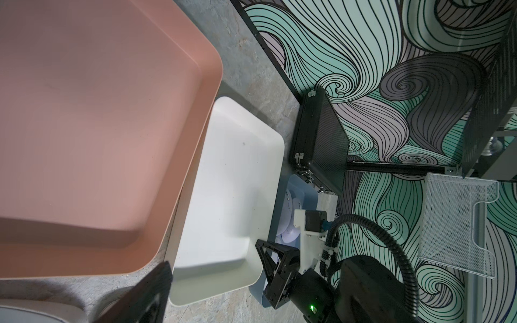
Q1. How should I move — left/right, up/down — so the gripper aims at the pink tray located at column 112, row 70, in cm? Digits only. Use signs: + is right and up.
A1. -15.4, 8.6

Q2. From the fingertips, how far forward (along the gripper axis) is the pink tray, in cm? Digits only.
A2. 15.4

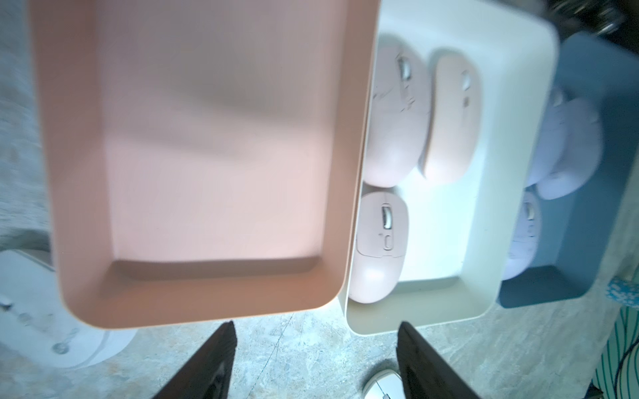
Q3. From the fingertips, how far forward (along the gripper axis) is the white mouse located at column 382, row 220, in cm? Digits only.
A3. 11.5

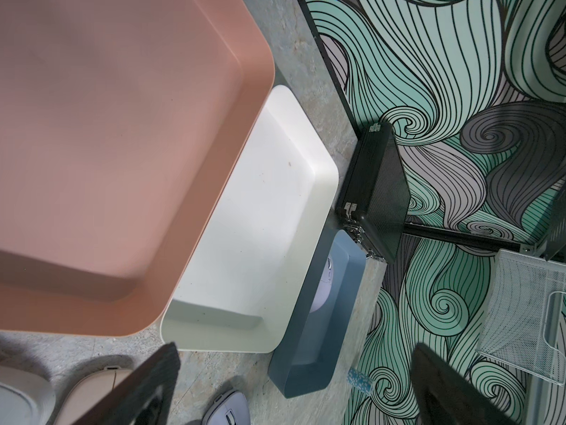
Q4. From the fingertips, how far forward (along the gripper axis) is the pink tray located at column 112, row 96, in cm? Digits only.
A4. 13.5

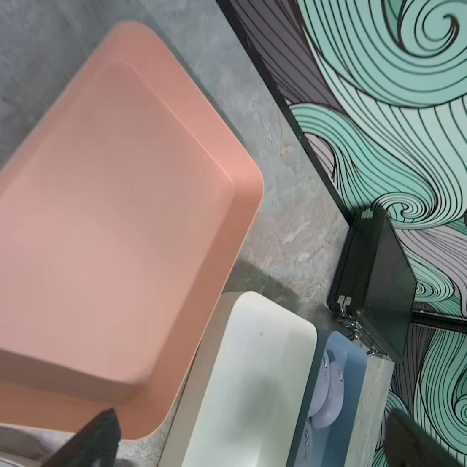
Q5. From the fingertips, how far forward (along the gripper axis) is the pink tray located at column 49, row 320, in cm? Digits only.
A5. 11.1

